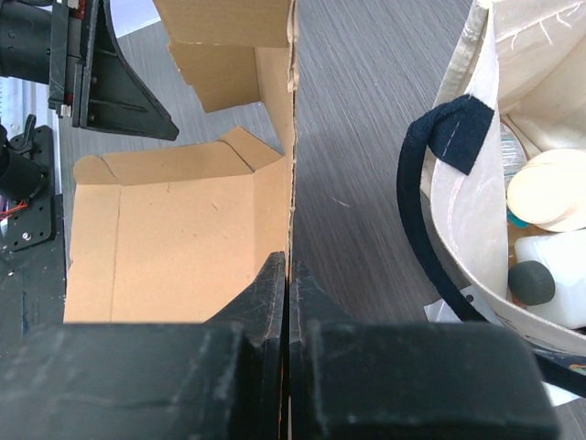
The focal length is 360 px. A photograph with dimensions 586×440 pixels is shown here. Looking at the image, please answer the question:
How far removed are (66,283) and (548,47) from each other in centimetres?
55.8

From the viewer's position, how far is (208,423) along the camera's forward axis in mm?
32

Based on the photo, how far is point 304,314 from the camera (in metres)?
0.09

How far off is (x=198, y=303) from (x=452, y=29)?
485 millimetres

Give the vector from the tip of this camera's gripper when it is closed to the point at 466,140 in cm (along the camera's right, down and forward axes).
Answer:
(9.6, -6.1, 4.3)

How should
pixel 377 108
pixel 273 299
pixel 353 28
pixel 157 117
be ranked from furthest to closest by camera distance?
pixel 353 28, pixel 377 108, pixel 157 117, pixel 273 299

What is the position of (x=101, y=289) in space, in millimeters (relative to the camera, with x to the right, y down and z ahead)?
(-230, 83, 423)

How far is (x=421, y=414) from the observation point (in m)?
0.03

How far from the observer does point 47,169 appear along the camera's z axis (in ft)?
1.74

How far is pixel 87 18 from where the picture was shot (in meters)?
0.26

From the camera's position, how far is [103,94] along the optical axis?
0.950 ft

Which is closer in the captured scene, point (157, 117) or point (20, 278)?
point (157, 117)

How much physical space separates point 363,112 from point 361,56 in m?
0.09

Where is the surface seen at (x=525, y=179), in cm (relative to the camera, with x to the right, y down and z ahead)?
(18.5, -3.2, 28.4)

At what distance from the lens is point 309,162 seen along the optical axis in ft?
1.51

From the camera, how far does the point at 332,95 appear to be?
0.49 meters

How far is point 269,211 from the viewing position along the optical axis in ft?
1.27

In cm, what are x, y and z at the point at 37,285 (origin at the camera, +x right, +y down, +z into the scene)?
(-34.3, 8.8, 47.3)

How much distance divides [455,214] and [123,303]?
0.37 meters

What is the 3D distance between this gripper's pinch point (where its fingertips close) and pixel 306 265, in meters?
0.27

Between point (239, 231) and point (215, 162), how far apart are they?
8.0cm

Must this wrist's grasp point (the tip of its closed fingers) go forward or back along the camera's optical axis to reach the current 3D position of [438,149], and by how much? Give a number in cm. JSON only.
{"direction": "forward", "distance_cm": 4.1}

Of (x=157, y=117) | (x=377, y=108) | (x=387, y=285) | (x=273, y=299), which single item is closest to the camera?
(x=273, y=299)

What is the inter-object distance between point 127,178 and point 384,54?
0.37m

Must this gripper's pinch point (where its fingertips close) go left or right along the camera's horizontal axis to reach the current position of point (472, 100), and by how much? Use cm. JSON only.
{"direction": "right", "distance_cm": 9.6}

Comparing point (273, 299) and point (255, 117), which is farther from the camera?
point (255, 117)
